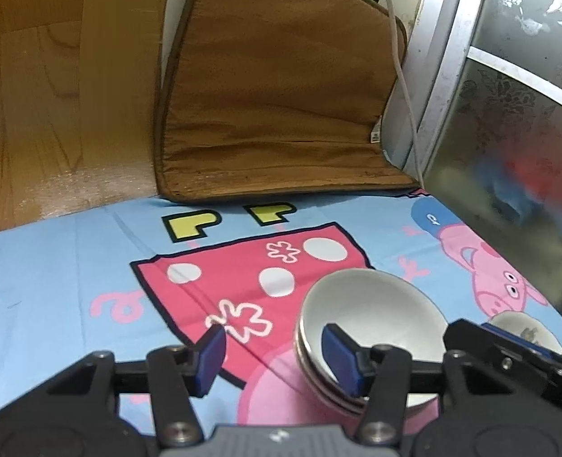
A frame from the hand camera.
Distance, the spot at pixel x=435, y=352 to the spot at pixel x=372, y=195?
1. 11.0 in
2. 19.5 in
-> 1
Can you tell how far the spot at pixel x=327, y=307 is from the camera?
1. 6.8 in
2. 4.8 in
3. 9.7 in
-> 1
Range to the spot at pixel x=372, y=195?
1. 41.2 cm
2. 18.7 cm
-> 1
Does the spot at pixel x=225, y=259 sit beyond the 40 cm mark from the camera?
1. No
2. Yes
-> 1
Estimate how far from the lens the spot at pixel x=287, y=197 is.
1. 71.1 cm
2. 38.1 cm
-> 2
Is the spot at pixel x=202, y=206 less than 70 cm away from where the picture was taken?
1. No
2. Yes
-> 2
